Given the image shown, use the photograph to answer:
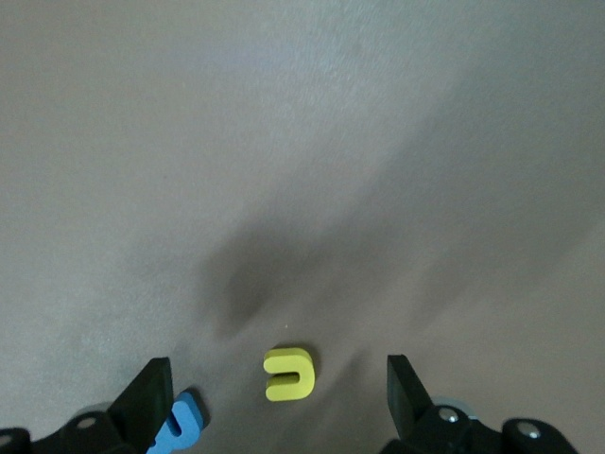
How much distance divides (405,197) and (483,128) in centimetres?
4.9

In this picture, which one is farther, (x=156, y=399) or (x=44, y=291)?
(x=44, y=291)

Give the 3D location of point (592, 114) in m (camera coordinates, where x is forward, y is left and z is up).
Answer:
(0.173, -0.137, 0.054)

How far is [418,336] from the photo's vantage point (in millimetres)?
183

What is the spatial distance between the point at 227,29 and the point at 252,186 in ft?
0.232

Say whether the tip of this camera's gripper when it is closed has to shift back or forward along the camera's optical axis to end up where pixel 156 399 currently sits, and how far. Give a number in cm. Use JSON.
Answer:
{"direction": "back", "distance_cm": 3.0}

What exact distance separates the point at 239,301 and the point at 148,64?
11.6cm

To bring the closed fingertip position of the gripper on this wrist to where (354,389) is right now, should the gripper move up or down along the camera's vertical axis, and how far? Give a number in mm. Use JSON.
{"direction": "down", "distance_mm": 22}

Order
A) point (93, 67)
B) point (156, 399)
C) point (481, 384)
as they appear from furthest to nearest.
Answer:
point (481, 384) > point (93, 67) > point (156, 399)

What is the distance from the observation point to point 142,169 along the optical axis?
0.168 m

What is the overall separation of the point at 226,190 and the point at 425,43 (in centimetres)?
11.4

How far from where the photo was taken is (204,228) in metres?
0.172

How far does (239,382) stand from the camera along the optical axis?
0.599ft

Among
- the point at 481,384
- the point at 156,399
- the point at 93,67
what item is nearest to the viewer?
the point at 156,399

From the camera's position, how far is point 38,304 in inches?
6.84

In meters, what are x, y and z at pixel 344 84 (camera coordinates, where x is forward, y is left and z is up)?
(0.167, -0.018, 0.066)

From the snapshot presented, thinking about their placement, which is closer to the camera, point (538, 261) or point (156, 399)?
point (156, 399)

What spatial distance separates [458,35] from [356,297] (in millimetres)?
131

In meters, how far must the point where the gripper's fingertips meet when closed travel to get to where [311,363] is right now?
0.020

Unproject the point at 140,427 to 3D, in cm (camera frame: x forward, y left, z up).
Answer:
(12.1, 5.5, -6.6)

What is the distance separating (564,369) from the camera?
0.188m

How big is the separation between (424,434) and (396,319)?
3.48 inches

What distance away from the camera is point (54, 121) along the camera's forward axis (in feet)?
0.538

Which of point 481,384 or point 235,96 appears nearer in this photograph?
point 235,96

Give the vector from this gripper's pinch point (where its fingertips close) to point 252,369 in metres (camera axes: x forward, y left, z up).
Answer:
(0.018, 0.015, -0.010)

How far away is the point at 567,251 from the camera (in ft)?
0.592

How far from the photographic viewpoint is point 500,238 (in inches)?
7.03
